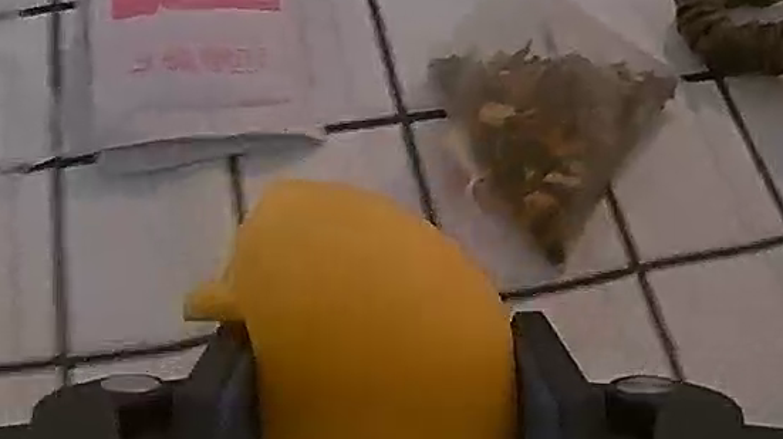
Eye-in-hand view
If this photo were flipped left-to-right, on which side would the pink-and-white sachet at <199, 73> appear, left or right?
right

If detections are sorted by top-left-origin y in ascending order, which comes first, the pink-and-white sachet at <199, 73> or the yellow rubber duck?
the pink-and-white sachet

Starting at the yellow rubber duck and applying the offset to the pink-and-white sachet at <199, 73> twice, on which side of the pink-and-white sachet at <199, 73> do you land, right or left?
left

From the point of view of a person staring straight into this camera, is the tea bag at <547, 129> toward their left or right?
left

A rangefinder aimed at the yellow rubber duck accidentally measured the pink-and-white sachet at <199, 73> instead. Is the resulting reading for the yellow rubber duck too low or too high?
too high

